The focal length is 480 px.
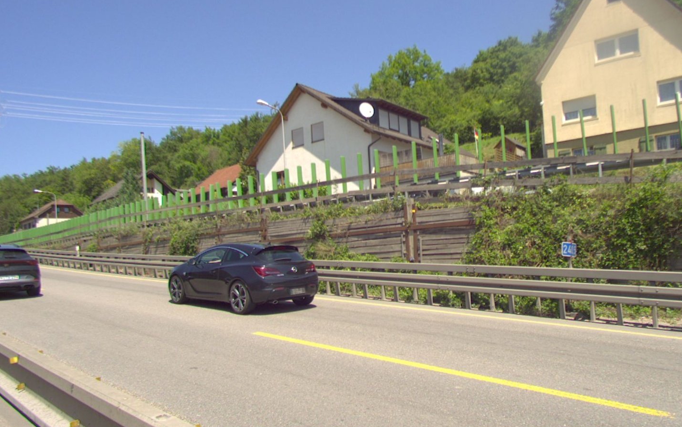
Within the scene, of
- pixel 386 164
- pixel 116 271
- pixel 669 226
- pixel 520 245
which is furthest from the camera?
pixel 386 164

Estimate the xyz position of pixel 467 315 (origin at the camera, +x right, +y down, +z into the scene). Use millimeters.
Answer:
(2500, 1938, 9152)

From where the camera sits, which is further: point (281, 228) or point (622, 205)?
point (281, 228)

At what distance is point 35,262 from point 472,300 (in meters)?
10.8

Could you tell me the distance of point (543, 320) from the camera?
8.40m

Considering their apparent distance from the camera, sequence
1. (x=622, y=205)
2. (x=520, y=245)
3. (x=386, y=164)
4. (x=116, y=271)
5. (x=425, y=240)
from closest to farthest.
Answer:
(x=622, y=205)
(x=520, y=245)
(x=425, y=240)
(x=116, y=271)
(x=386, y=164)

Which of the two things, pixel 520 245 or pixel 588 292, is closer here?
pixel 588 292

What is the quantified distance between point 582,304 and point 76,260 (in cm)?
2621

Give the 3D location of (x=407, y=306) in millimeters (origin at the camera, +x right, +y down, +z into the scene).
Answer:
(1526, 2046, 10679)

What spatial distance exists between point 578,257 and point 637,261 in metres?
1.20

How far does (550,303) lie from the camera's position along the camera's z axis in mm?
8746

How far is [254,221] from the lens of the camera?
696 inches

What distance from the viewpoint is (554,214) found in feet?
33.3

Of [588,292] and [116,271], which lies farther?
[116,271]

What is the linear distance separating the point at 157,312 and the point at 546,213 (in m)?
8.84

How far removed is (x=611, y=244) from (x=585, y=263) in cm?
64

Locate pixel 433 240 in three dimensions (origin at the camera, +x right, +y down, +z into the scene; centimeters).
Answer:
(237, 67, 1203)

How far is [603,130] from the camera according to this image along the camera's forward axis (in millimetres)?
23423

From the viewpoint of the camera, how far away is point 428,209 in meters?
12.3

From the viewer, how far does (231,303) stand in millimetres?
10335

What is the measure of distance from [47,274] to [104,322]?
4.36 m

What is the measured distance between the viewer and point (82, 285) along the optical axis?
18145 millimetres

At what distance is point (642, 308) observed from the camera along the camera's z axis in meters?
8.37
